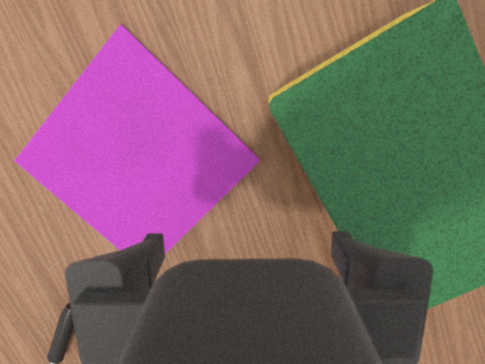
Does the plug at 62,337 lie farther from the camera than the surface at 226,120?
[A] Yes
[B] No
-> A
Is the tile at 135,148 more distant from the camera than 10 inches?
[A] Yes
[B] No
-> B
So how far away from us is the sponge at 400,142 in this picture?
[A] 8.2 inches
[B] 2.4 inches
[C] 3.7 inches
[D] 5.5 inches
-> D
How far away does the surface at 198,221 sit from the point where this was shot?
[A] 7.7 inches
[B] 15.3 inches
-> A
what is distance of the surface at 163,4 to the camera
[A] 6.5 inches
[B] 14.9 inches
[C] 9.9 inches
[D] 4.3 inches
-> A
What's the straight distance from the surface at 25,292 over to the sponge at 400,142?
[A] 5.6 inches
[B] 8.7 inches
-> B
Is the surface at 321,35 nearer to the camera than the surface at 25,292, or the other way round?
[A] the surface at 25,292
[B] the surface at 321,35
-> B
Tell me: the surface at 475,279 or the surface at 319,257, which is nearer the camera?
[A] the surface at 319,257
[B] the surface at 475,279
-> B
